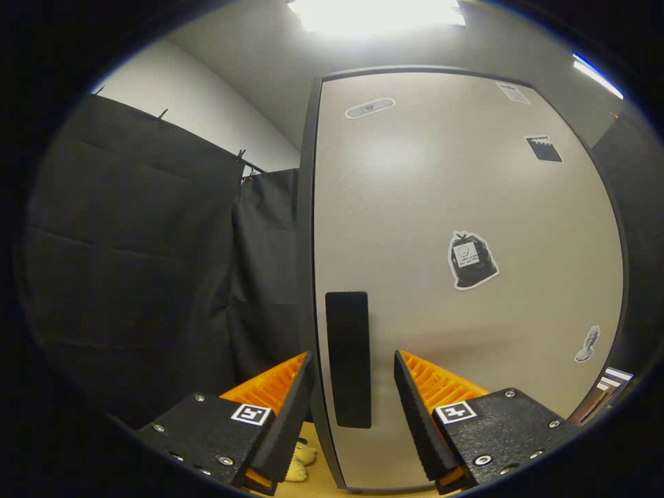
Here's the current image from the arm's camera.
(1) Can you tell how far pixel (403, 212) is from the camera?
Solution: around 19.0 cm
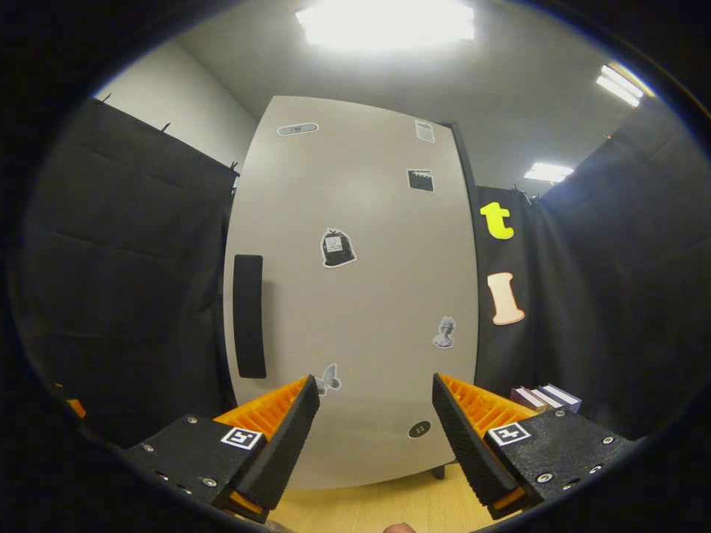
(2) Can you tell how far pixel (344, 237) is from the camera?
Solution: around 29.9 cm
